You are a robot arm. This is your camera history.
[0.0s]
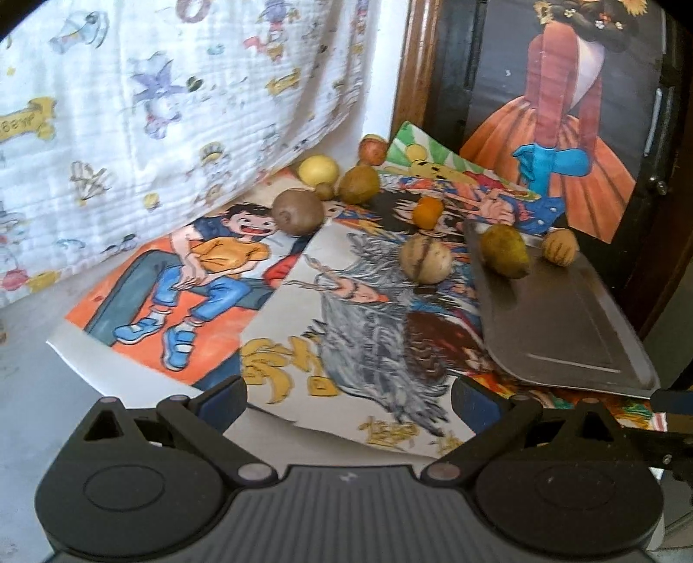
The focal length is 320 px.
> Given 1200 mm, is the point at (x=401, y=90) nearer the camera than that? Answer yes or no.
yes
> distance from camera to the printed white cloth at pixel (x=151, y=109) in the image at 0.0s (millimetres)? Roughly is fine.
about 182 mm
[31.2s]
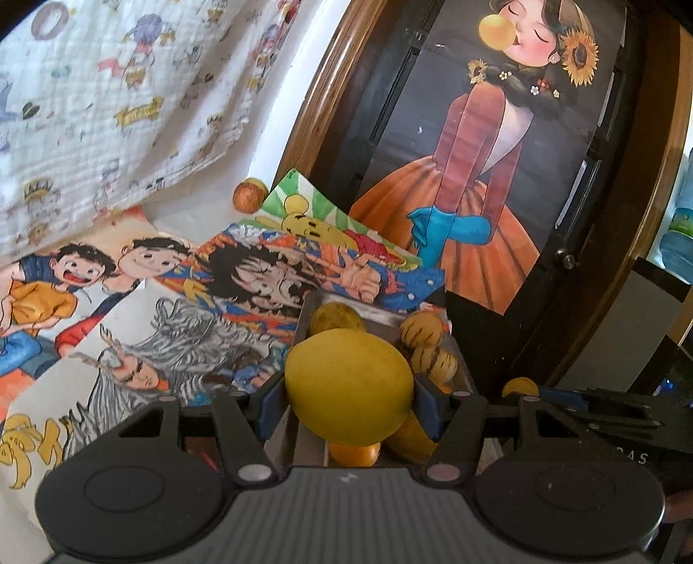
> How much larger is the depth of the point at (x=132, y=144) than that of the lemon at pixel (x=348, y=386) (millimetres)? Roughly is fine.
about 142 mm
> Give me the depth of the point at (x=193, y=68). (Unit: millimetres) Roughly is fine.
about 282 mm
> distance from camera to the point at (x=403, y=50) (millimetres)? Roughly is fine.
about 697 mm
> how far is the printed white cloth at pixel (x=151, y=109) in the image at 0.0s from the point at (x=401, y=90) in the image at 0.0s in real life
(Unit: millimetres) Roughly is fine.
about 627 mm
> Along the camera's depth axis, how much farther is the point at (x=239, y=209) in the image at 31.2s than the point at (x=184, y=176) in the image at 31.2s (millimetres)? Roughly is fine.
about 176 mm
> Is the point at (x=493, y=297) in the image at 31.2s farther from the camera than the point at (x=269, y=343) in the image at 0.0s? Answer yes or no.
yes
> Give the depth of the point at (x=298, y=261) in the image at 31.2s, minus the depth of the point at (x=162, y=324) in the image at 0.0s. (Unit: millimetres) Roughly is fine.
279 mm
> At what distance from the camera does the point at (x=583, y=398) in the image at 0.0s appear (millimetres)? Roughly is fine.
about 199 mm
